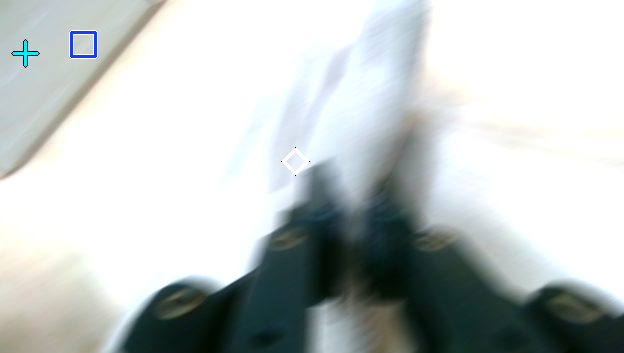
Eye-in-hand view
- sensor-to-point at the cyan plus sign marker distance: 20 centimetres
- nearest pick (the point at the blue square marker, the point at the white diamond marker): The point at the white diamond marker
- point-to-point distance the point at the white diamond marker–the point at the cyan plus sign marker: 19 centimetres
